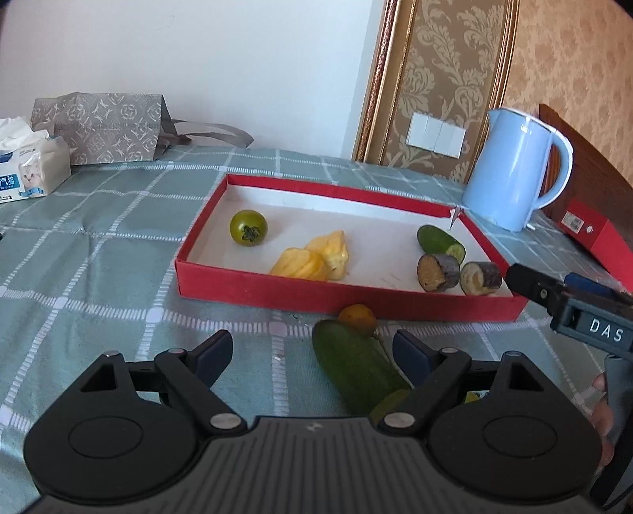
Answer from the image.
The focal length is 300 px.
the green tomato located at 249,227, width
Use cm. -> I'd say 3.4 cm.
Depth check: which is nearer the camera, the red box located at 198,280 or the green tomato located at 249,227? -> The closer one is the red box.
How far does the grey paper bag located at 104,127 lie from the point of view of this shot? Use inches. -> It's 14.6 in away.
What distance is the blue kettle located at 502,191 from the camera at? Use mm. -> 467 mm, roughly.
